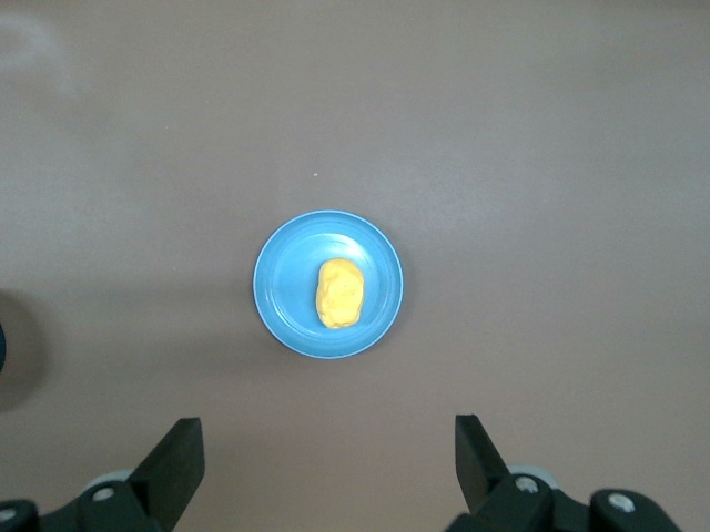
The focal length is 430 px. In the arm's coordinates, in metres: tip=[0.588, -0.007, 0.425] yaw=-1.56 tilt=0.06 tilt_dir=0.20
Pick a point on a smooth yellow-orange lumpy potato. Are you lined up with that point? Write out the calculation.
Smooth yellow-orange lumpy potato: pixel (341, 282)
Where the gripper would land: (350, 297)
Gap right in the image ≈ -0.011 m
Gap up in the image ≈ 0.019 m
Image right, in the arm's axes = (cos(yaw), sin(yaw)) = (cos(-1.56), sin(-1.56)) = (0.011, -1.000)
Image up, in the arm's axes = (-sin(yaw), cos(yaw)) = (1.000, 0.011)
Move = gap right * image right + gap up * image up = -0.011 * (0.011, -1.000) + 0.019 * (1.000, 0.011) = (0.019, 0.011) m
Target = tip + move = (0.588, -0.007) + (0.019, 0.011) = (0.607, 0.004) m
Distance to move = sqrt(0.019^2 + 0.011^2) = 0.022 m
Lined up (within 0.02 m)? 0.022 >= 0.02, so no
